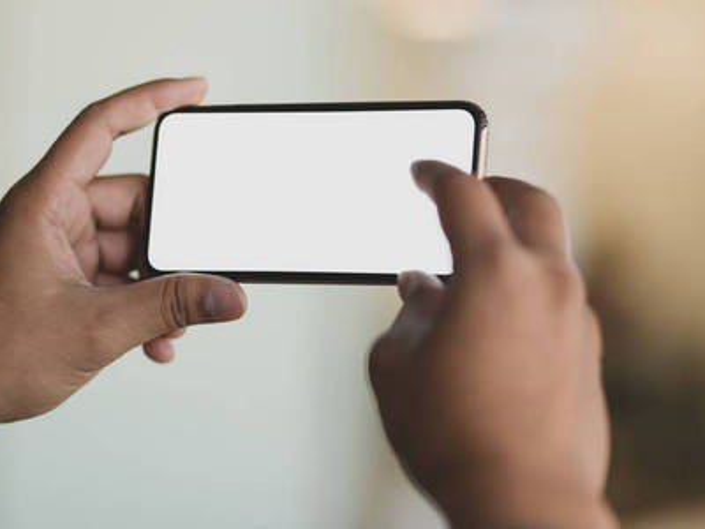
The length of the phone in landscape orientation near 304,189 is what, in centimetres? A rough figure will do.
15 cm.
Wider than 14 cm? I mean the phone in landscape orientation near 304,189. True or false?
False.
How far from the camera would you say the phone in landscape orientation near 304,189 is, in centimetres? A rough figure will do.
57 cm.
